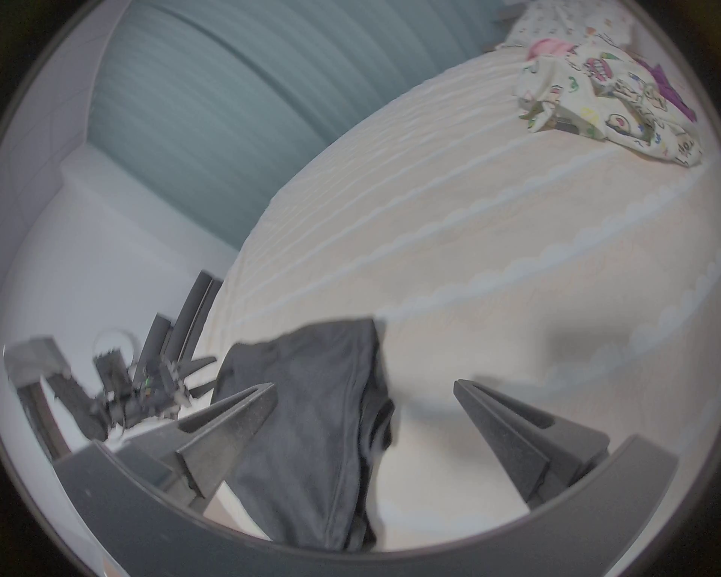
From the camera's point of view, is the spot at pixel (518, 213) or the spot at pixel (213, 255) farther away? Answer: spot at pixel (213, 255)
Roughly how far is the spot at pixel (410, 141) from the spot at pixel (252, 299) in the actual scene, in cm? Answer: 47.0
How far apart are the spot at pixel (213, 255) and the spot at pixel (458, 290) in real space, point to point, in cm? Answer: 250.0
